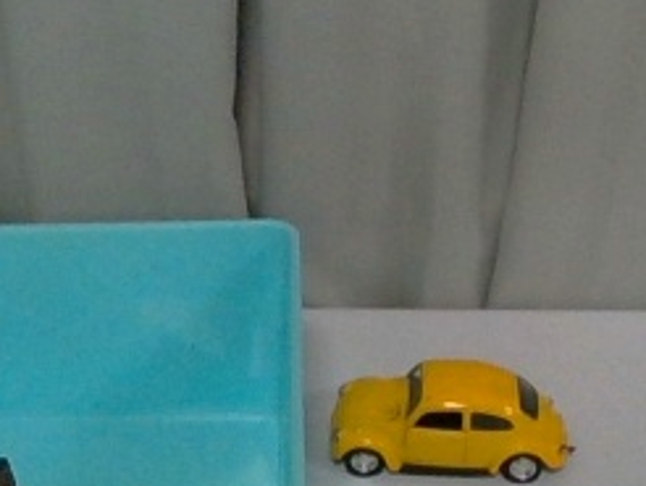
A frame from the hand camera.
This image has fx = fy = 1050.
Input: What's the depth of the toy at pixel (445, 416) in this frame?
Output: The camera is 44.6 centimeters from the toy at pixel (445, 416).
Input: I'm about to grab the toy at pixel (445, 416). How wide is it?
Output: Approximately 4.7 centimeters.
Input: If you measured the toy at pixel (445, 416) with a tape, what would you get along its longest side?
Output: Approximately 9.9 centimeters.
